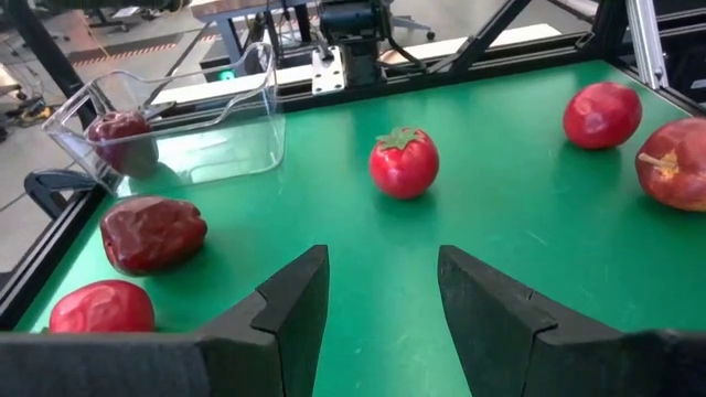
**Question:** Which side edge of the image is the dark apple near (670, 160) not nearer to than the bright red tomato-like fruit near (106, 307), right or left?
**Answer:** Left

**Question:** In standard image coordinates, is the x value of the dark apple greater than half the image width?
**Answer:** Yes

